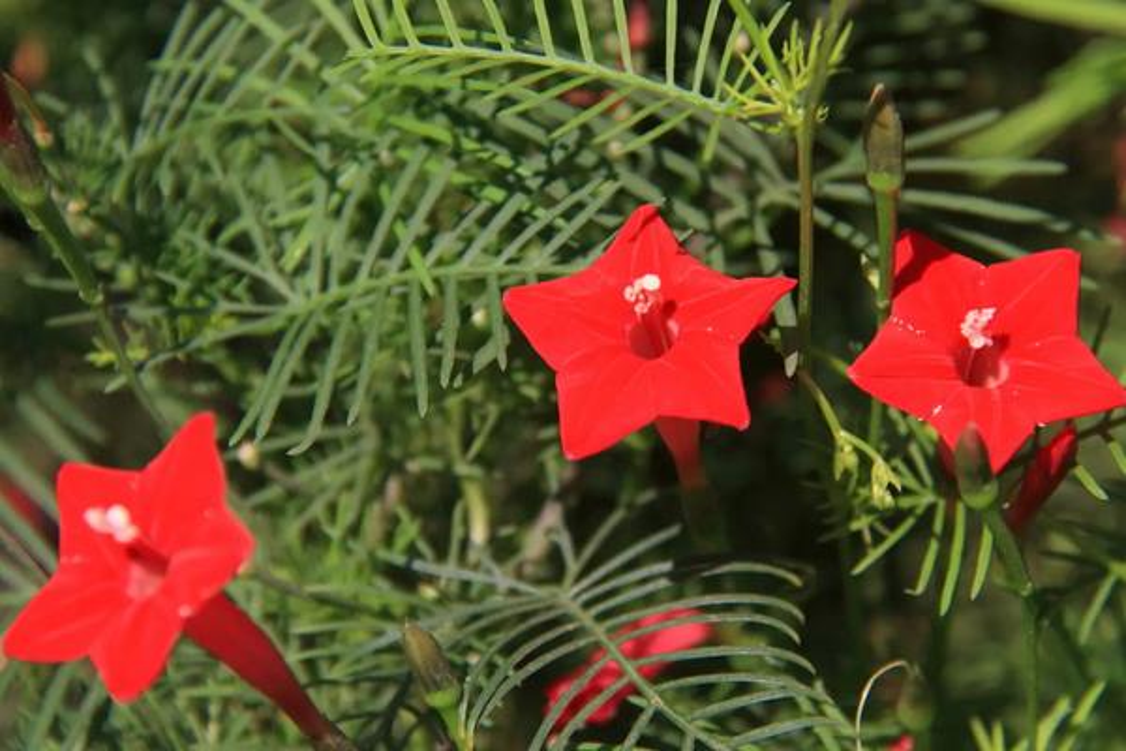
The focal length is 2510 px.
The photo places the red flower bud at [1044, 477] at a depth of 19cm.
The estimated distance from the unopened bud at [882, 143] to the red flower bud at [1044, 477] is 3cm.
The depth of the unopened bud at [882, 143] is 18cm.
